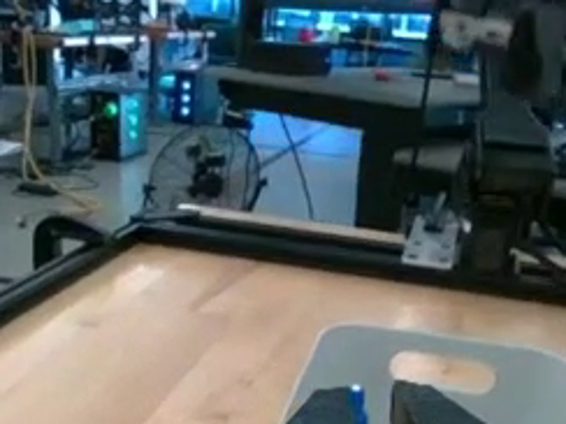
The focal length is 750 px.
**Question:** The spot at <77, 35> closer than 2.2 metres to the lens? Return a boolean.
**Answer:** false

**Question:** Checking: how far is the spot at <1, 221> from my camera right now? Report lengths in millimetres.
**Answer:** 3656 millimetres

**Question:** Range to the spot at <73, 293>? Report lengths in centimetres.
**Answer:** 66.3 centimetres

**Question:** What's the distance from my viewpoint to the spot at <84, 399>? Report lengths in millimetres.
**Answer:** 486 millimetres

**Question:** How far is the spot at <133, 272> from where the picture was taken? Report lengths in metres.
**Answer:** 0.728 metres

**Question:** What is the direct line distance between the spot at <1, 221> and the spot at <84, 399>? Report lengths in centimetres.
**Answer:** 340.1 centimetres

